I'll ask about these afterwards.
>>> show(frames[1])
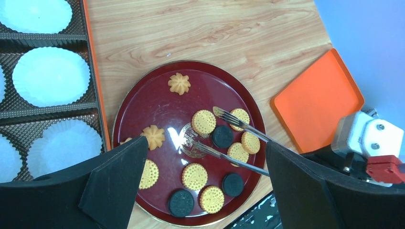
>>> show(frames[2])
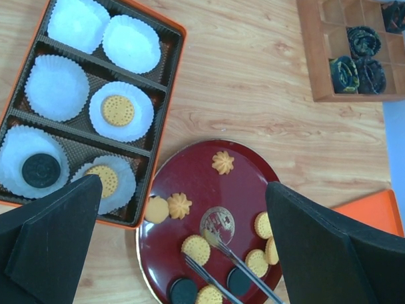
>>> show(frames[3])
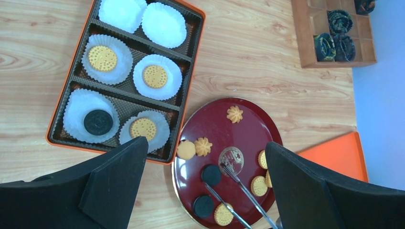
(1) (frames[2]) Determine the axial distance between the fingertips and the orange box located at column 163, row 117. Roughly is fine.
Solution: Roughly 224 mm
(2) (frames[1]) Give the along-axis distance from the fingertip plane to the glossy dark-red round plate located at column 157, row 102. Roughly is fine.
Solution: Roughly 179 mm
